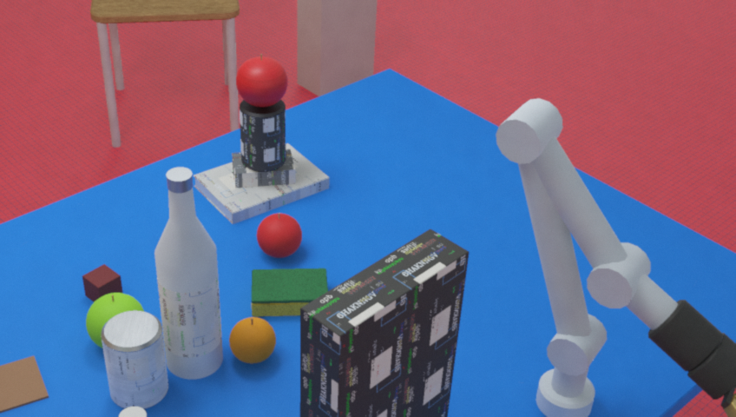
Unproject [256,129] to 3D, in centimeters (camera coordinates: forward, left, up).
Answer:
(155.3, 17.8, 12.5)

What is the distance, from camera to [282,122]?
156.8cm

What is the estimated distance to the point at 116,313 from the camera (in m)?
1.288

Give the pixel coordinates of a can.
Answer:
(134,359)

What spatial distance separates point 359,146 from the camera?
5.843 feet

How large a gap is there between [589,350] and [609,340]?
21.2 cm

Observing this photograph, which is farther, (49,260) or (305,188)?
(305,188)

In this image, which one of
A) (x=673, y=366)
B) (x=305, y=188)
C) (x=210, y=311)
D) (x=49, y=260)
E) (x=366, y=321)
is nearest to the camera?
(x=366, y=321)

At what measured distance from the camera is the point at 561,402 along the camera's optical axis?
4.062 ft

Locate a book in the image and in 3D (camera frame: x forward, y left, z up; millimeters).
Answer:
(259, 197), at (1597, 179, 18)

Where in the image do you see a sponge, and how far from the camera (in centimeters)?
(285,290), 139.7 centimeters

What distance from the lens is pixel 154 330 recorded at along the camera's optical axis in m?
1.205

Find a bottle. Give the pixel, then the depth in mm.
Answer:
(188, 286), 1198 mm

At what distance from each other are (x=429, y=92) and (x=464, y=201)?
1.248 ft

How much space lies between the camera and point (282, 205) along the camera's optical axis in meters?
1.619

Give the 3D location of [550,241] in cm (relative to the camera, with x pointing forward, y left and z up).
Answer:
(114.1, -21.4, -3.8)

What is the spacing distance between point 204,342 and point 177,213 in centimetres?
19.6

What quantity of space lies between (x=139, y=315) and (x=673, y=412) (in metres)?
0.716

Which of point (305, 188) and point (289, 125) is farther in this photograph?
point (289, 125)

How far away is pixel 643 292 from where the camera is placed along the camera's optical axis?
111.2 centimetres

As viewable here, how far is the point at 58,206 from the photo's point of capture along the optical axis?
1591 mm
